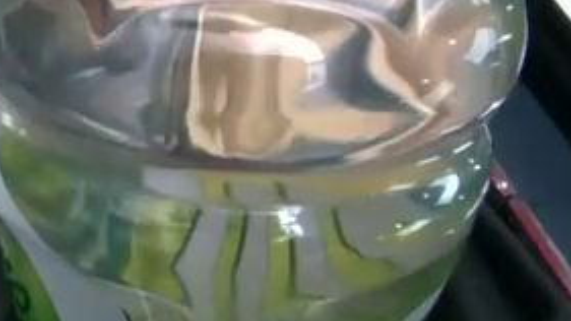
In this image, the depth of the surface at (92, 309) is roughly 76 mm.
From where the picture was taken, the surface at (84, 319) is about 77 mm away.
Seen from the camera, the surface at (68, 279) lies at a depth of 75 mm.
